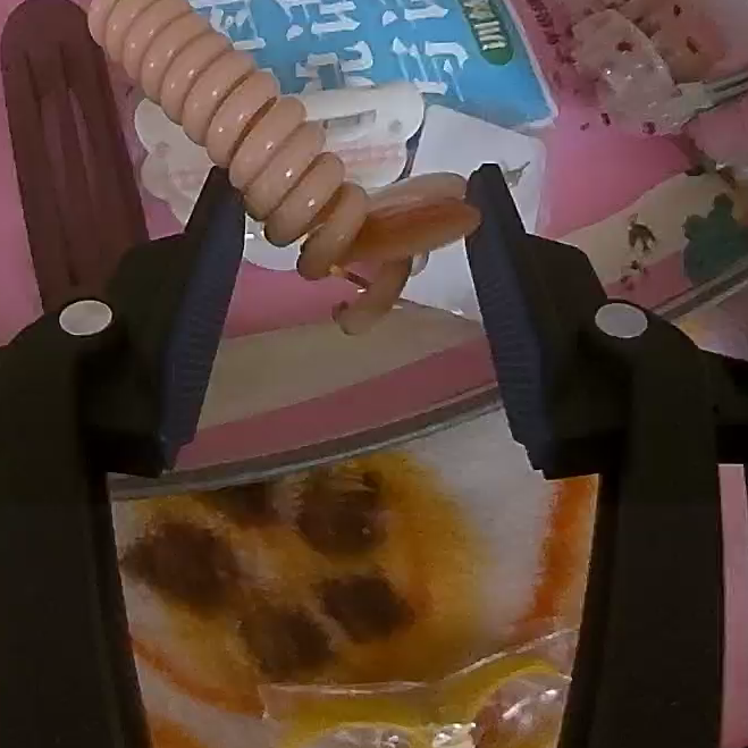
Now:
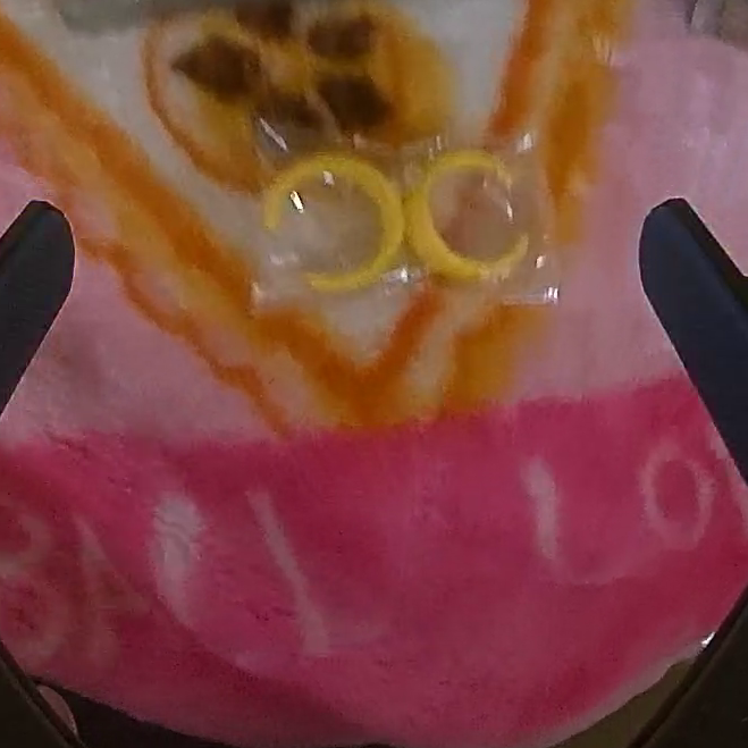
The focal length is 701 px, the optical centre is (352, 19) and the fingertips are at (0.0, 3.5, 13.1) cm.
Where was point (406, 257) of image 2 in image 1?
out of view
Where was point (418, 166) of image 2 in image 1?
[454, 702]
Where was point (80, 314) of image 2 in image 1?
out of view
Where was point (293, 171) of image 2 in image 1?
[309, 733]
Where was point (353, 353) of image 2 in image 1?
out of view
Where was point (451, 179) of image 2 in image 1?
[493, 710]
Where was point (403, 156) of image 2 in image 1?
[437, 693]
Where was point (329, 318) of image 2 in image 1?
out of view
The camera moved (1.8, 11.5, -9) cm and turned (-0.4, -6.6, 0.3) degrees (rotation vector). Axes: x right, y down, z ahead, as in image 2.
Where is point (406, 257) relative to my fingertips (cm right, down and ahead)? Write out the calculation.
In image 1: out of view, so can't triangulate
Depth by eye ≈ 17.7 cm
Right of the camera ≈ 1.4 cm
Down from the camera ≈ 6.3 cm
From the fingertips = (right, down, depth) − fingertips = (1.4, 6.3, 17.7) − (0.0, 3.5, 13.1) = (1.4, 2.8, 4.6) cm
Between the fingers? no
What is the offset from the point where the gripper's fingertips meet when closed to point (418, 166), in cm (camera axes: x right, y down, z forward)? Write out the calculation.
In image 1: (454, 702)
Lens distortion: too large to triangulate
Depth by eye ≈ 19.0 cm
Right of the camera = (x − centre x) × depth ÷ focal length = (418 − 352) × 19.0 ÷ 701 = 1.8 cm
Down from the camera = (y − centre y) × depth ÷ focal length = (166 − 19) × 19.0 ÷ 701 = 4.0 cm
From the fingertips = (right, down, depth) − fingertips = (1.8, 4.0, 19.0) − (0.0, 3.5, 13.1) = (1.8, 0.5, 5.9) cm
Between the fingers? no
